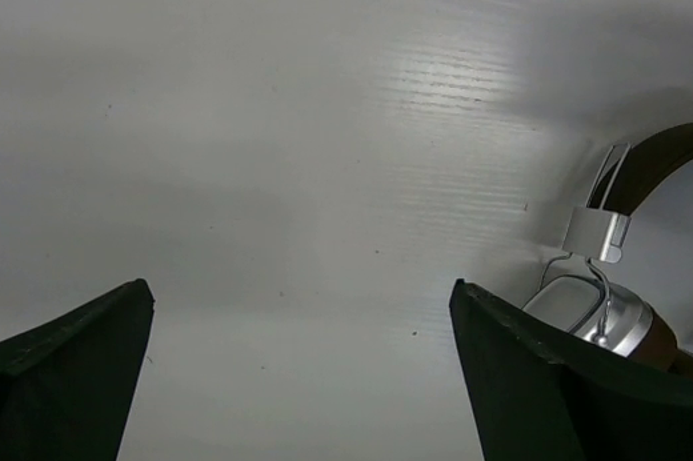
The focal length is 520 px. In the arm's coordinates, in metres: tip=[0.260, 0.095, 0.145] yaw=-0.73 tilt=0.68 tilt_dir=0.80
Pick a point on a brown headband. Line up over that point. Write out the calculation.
Brown headband: pixel (655, 159)
Where the gripper would land: (300, 210)
Error right in the image ≈ 0.182 m
Error up in the image ≈ 0.029 m
Image right, in the arm's axes = (cos(yaw), sin(yaw)) = (cos(-0.73), sin(-0.73)) = (0.745, -0.667)
Image up, in the arm's axes = (-sin(yaw), cos(yaw)) = (0.667, 0.745)
Move = error right · image right + error up · image up = 0.182 · (0.745, -0.667) + 0.029 · (0.667, 0.745) = (0.155, -0.100) m
Target = tip + move = (0.260, 0.095) + (0.155, -0.100) = (0.415, -0.005) m
Distance to move = √(0.155² + (-0.100)²) = 0.184 m
Lined up to begin with (within 0.02 m)? 0.184 ≥ 0.02, so no
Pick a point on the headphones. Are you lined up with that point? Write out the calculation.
Headphones: pixel (589, 307)
Where the gripper would land: (300, 210)
Error right in the image ≈ 0.145 m
Error up in the image ≈ -0.043 m
Image right, in the arm's axes = (cos(yaw), sin(yaw)) = (cos(-0.73), sin(-0.73)) = (0.745, -0.667)
Image up, in the arm's axes = (-sin(yaw), cos(yaw)) = (0.667, 0.745)
Move = error right · image right + error up · image up = 0.145 · (0.745, -0.667) + (-0.043) · (0.667, 0.745) = (0.079, -0.129) m
Target = tip + move = (0.260, 0.095) + (0.079, -0.129) = (0.339, -0.034) m
Distance to move = √(0.079² + (-0.129)²) = 0.151 m
Lined up (within 0.02 m)? 0.151 ≥ 0.02, so no
